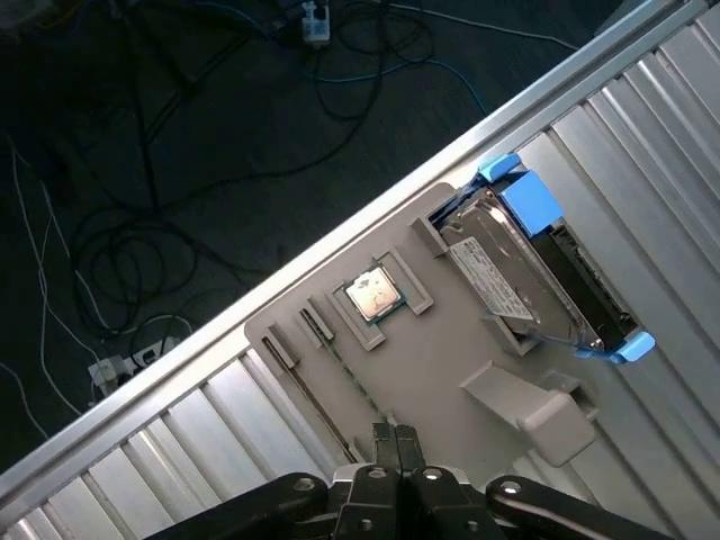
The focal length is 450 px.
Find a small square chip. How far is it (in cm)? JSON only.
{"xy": [374, 295], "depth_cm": 34.9}
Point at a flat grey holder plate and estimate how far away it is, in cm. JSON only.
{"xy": [439, 372], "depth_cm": 35.9}
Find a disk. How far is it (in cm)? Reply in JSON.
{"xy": [529, 282], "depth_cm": 23.8}
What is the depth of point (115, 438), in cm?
35.9
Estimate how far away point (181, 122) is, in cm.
119.0
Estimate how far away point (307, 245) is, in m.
1.181
